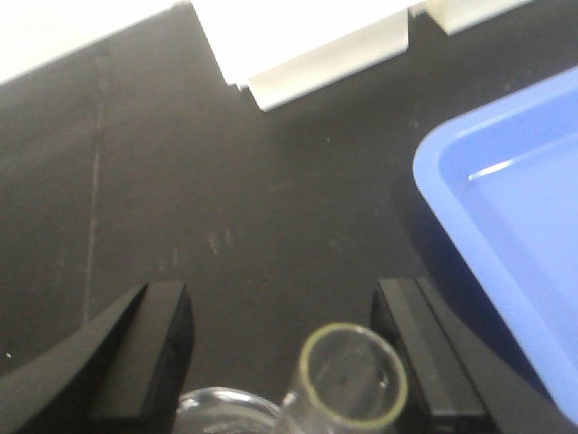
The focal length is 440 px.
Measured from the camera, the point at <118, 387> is 0.081 m away.
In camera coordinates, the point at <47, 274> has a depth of 0.349 m.
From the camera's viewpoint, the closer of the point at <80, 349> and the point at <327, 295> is the point at <80, 349>.
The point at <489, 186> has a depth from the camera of 0.262 m.
